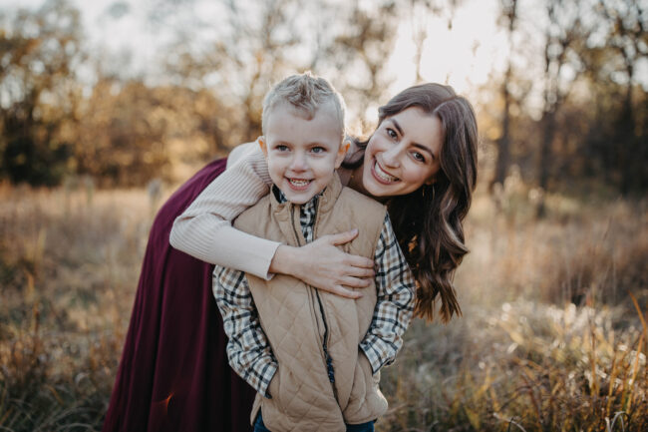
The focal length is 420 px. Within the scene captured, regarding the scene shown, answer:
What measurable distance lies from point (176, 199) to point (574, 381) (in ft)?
7.95

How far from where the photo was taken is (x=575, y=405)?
7.11 feet

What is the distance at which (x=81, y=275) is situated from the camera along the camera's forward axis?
5230mm

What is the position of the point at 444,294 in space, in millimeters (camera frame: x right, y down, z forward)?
(512, 336, 1788)

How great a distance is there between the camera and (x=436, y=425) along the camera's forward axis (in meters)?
2.36

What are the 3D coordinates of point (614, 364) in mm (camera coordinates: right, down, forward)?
(1467, 750, 2115)

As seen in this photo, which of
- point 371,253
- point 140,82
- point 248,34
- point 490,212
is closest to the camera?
point 371,253

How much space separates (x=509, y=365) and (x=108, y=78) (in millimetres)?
18362

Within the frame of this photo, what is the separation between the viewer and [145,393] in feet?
6.16

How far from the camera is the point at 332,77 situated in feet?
41.0

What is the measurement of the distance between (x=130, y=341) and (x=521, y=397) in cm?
212

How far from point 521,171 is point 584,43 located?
8328 mm

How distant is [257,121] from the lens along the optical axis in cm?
1357

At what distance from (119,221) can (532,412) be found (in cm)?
682

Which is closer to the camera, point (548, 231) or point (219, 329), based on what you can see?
point (219, 329)

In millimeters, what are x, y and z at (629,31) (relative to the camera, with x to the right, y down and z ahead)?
(6954, -4197, 9539)

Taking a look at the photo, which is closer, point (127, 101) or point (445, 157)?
point (445, 157)

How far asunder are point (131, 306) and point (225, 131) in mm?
12495

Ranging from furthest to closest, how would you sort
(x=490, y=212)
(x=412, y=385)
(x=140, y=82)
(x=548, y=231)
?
(x=140, y=82), (x=490, y=212), (x=548, y=231), (x=412, y=385)

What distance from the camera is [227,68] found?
13.8m

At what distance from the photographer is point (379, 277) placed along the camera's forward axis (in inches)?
62.7

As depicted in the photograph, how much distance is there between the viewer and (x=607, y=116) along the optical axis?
14.7 metres

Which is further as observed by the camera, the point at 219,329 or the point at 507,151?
the point at 507,151
